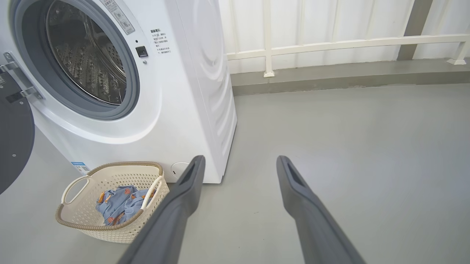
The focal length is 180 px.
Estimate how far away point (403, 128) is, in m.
0.702
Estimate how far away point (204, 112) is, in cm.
47.5
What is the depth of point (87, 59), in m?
0.557
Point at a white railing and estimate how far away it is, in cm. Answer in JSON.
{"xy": [268, 51], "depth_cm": 106.7}
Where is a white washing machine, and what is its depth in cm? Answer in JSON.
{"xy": [113, 122], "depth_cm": 51.8}
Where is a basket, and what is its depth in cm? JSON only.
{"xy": [141, 174], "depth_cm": 59.7}
